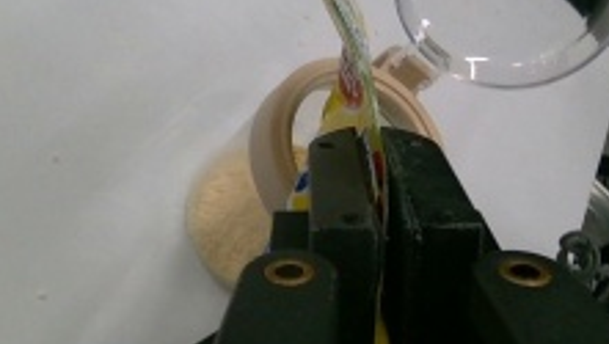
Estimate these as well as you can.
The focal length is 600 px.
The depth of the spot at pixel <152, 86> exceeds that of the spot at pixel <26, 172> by 0.04 m.
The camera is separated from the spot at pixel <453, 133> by 0.38 m.
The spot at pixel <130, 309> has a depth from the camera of 0.25 m.
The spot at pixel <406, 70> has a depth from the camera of 0.24 m.
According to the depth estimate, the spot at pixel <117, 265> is 0.25 m from the camera.
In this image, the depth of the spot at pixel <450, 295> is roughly 0.08 m.
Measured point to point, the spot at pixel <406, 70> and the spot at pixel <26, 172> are 0.16 m apart.
